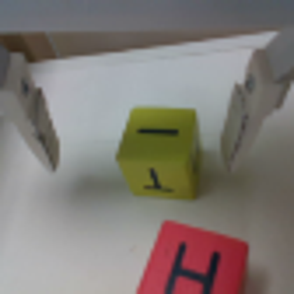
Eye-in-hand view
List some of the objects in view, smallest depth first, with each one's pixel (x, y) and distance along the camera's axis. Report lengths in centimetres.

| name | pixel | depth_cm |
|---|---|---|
| red letter block | [183, 260] | 14.0 |
| yellow letter block | [159, 152] | 16.8 |

